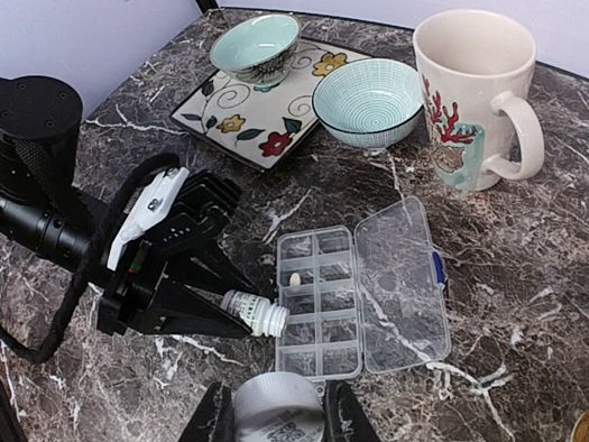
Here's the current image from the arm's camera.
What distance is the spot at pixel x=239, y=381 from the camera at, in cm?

29.5 centimetres or so.

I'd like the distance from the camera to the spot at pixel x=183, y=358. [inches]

Approximately 12.6 inches.

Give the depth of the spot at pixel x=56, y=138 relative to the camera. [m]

Its depth is about 0.171 metres.

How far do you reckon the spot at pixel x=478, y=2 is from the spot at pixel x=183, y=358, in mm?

Roughly 528 millimetres in a straight line.

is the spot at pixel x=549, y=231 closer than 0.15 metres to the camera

nope

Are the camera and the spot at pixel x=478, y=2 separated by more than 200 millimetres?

yep

